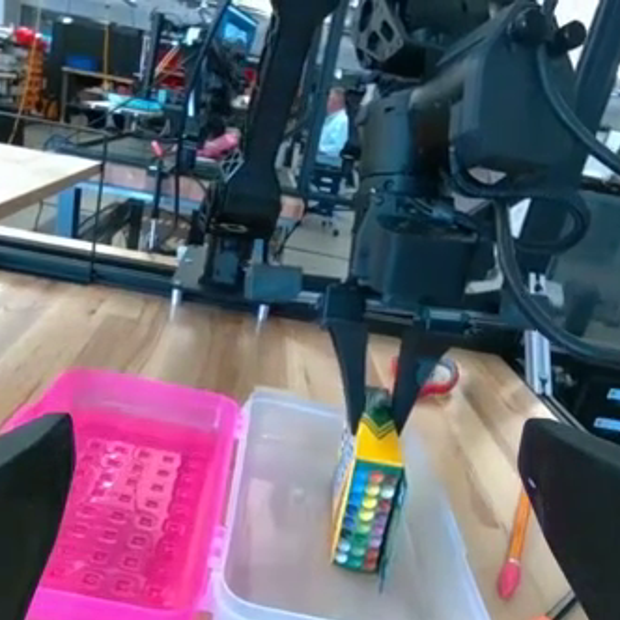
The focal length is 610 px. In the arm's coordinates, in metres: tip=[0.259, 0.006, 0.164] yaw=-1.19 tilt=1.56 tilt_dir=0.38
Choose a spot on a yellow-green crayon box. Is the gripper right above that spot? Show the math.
Yellow-green crayon box: at (370, 473)
Spot straight below the gripper: below the picture
Offset right in the picture ~ 0.072 m
Offset up in the picture ~ 0.186 m
Picture right, in the arm's axes = (cos(yaw), sin(yaw)) = (cos(-1.19), sin(-1.19)) = (0.372, -0.928)
Picture up, in the arm's axes = (-sin(yaw), cos(yaw)) = (0.928, 0.372)
Move = offset right * picture right + offset up * picture up = 0.072 * (0.372, -0.928) + 0.186 * (0.928, 0.372) = (0.199, 0.002) m
Goal = tip + move = (0.259, 0.006) + (0.199, 0.002) = (0.458, 0.008) m
Length of the move = sqrt(0.199**2 + 0.002**2) = 0.199 m
Lined up (within 0.02 m)? 0.199 >= 0.02, so no
